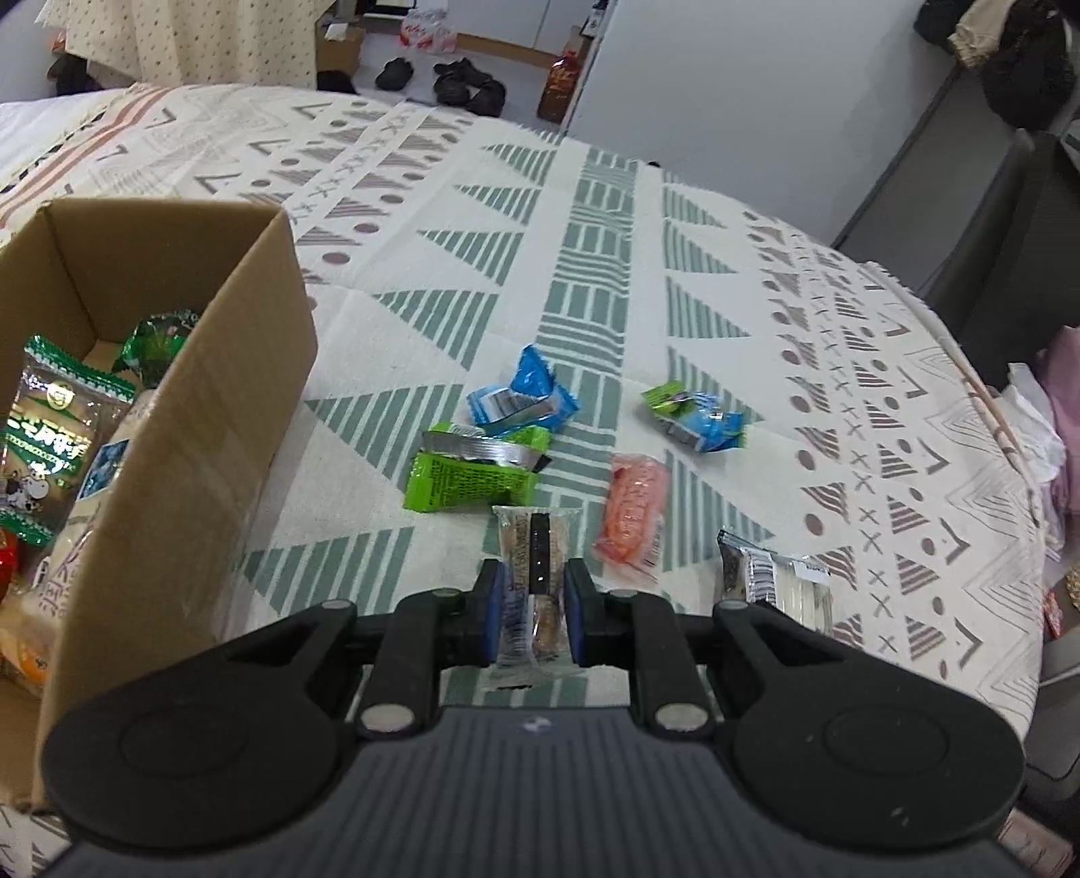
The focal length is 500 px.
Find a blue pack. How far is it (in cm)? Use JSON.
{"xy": [524, 402], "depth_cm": 22.4}
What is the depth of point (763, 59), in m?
0.939
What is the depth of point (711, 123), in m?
1.150
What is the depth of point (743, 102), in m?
1.063
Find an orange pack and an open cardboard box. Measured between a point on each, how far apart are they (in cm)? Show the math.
Orange pack: pixel (632, 517), depth ≈ 21.2 cm
Open cardboard box: pixel (203, 433), depth ≈ 11.9 cm
Difference across the image ≈ 13.9 cm
Depth difference = 21.2 − 11.9 = 9.3 cm
Distance = √(difference across the image² + depth difference²) = √(13.9² + 9.3²) = 16.7 cm
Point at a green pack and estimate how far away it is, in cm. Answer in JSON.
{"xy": [470, 473], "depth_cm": 20.1}
